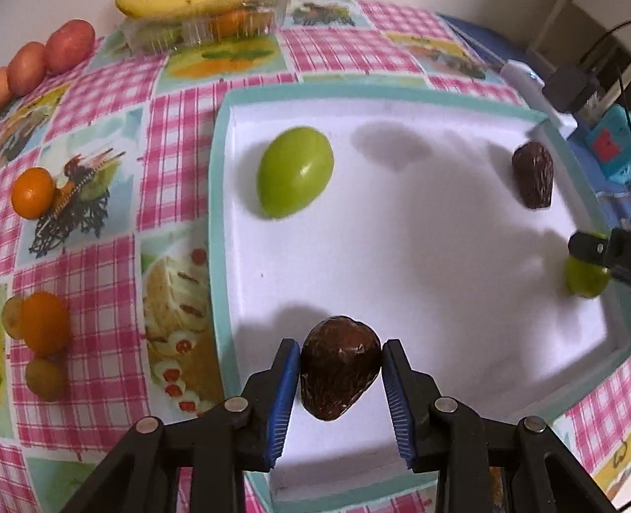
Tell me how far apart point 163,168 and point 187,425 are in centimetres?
16.7

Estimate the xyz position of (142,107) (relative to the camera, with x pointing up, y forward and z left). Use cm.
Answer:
(12.3, 19.6, 14.3)

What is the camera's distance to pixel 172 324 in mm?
143

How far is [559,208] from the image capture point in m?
0.198

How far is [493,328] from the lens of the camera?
0.499 ft

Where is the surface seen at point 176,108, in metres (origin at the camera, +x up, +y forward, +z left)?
(0.115, 0.197, 0.109)

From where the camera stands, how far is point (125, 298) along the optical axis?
0.475ft

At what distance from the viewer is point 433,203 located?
0.181m

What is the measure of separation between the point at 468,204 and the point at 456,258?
4.5 cm

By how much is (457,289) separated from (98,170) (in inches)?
10.17

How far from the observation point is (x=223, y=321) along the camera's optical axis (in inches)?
4.66

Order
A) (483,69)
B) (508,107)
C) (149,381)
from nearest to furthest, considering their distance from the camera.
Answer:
(149,381), (508,107), (483,69)

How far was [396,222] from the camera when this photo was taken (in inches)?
6.80

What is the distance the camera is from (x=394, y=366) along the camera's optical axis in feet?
0.307

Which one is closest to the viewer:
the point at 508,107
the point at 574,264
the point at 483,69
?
the point at 574,264

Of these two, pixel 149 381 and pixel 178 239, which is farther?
pixel 178 239

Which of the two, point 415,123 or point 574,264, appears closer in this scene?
point 574,264

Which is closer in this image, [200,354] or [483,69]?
[200,354]

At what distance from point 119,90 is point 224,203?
19.0 cm

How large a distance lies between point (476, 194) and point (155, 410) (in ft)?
0.785

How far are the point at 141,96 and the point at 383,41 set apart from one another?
0.839 feet

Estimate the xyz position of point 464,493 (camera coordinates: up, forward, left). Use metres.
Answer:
(-0.047, 0.041, -0.029)

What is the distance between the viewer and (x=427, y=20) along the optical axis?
1.059 ft
